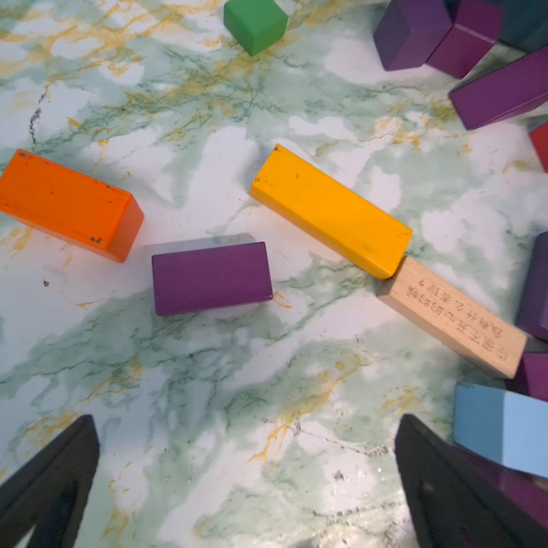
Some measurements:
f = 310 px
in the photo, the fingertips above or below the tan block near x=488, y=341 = below
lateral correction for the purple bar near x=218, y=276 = left
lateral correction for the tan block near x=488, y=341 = right
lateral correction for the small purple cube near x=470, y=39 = right
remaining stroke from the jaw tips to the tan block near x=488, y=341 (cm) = 6
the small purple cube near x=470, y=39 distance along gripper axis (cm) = 17
